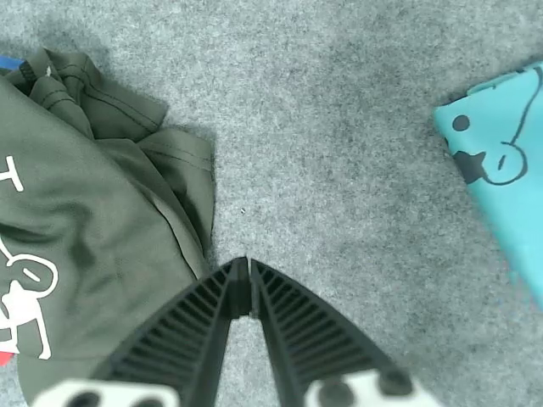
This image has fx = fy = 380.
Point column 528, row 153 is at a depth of 237mm.
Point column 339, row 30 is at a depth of 256mm.
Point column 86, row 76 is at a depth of 240mm.
